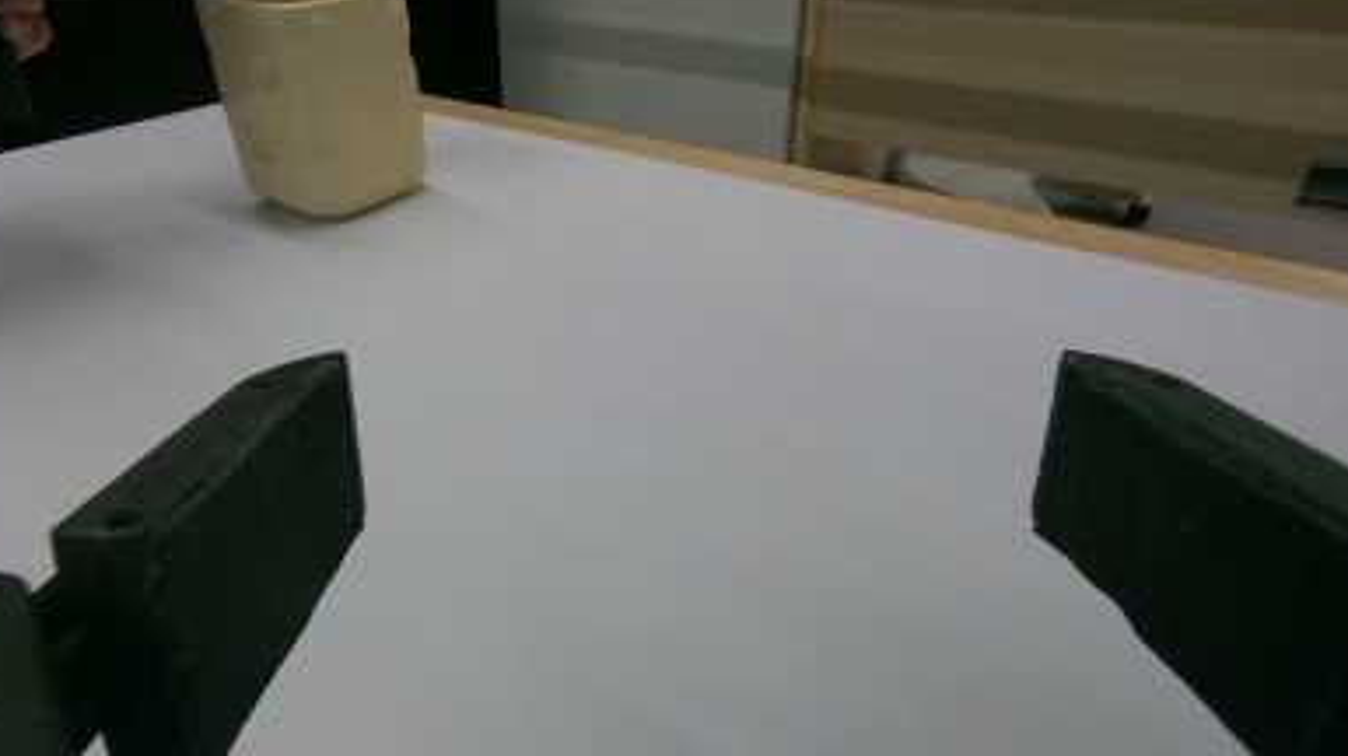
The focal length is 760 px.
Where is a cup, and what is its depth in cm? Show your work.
Pixel: (306, 36)
Opposite edges: (226, 111), (413, 85)
Apparent size = √((413 − 226)² + (111 − 85)²) = 189 px
Actual size ≈ 9.6 cm
Distance = focal length × actual size ÷ apparent size = 760 × 9.6 ÷ 189 = 38.6 cm
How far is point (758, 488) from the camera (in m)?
0.228
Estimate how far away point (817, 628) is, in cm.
18.5
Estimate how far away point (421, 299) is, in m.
0.333
